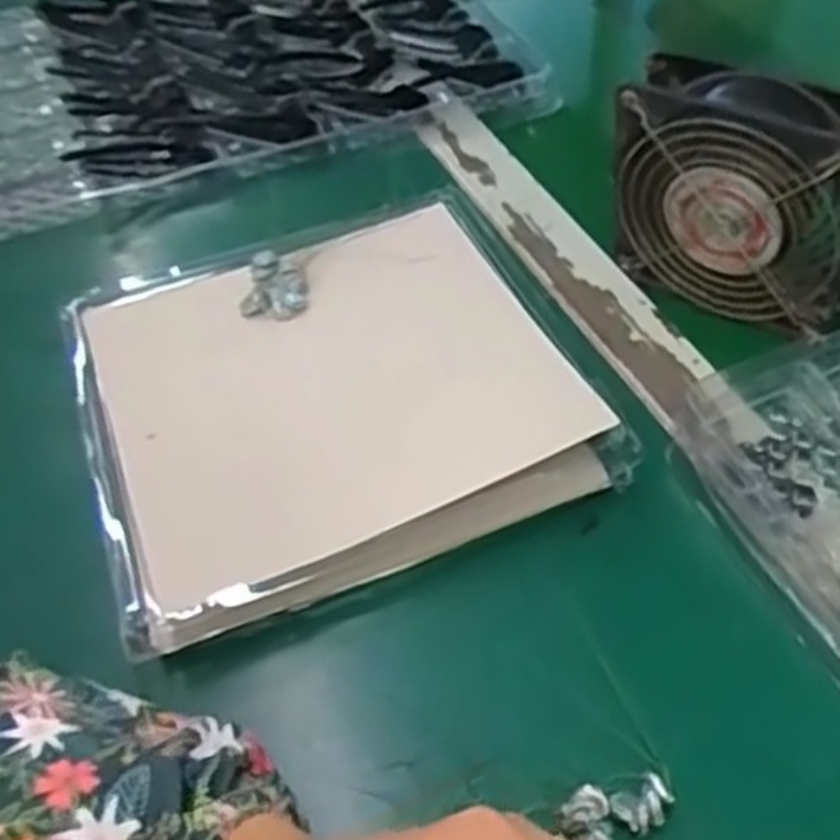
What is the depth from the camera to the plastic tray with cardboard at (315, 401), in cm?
44.1
